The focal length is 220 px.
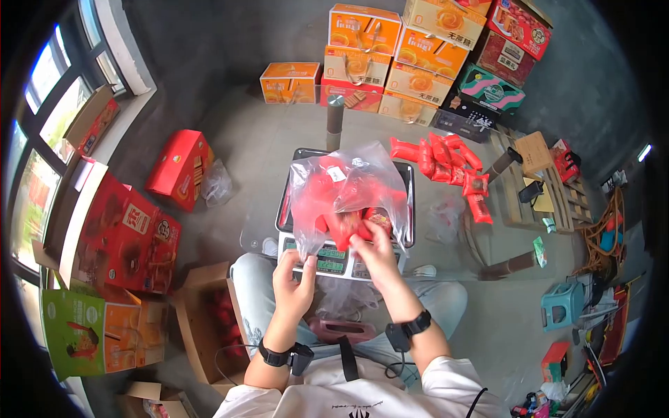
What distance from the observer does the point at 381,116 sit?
1466mm

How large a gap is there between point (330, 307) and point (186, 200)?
3.086ft

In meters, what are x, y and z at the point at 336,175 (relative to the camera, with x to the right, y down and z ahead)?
(0.007, -0.061, 0.460)

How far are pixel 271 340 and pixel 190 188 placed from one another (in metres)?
1.051

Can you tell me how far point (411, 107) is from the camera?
131.9 cm

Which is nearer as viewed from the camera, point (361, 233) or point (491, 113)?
point (361, 233)

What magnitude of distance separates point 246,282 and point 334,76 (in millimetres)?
1279

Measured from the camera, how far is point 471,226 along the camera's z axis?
112.2 cm

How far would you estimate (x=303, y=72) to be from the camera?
4.188 feet

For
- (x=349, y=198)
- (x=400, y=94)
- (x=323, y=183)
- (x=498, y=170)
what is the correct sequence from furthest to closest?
(x=400, y=94) > (x=498, y=170) > (x=323, y=183) > (x=349, y=198)

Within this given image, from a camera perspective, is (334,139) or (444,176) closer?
(444,176)

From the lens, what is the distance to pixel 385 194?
1.427ft

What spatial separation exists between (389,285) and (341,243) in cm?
12.1

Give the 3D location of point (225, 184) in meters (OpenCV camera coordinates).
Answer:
(-0.602, -0.107, 1.084)

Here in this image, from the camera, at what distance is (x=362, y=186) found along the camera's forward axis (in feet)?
1.378

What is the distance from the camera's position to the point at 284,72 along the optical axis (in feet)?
4.162

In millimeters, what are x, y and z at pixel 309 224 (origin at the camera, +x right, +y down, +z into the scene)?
(-40, 35, 357)

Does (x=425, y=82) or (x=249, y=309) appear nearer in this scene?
(x=249, y=309)

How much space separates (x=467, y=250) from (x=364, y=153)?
952 mm

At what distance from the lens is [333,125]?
0.964 m

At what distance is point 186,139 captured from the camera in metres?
0.958

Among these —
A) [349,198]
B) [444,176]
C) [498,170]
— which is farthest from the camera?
[498,170]

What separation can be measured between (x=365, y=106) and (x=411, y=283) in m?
1.209
